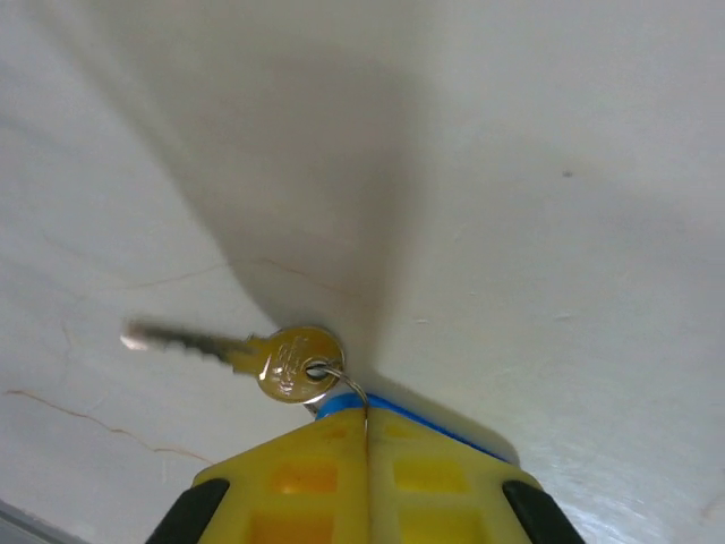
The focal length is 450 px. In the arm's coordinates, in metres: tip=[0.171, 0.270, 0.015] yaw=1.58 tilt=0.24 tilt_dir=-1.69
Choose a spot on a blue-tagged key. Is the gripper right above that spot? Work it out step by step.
Blue-tagged key: at (284, 364)
Spot straight below the gripper: (370, 418)
Offset right in the picture ≈ -0.018 m
Offset up in the picture ≈ 0.013 m
Picture right, in the arm's axes = (cos(yaw), sin(yaw)) = (cos(1.58), sin(1.58)) = (-0.009, 1.000)
Picture up, in the arm's axes = (-sin(yaw), cos(yaw)) = (-1.000, -0.009)
Move = offset right × picture right + offset up × picture up = -0.018 × (-0.009, 1.000) + 0.013 × (-1.000, -0.009) = (-0.013, -0.018) m
New position = tip + move = (0.171, 0.270) + (-0.013, -0.018) = (0.158, 0.252) m
Length of the move = √((-0.013)² + (-0.018)²) = 0.022 m
Lined up (within 0.02 m)? 0.022 ≥ 0.02, so no
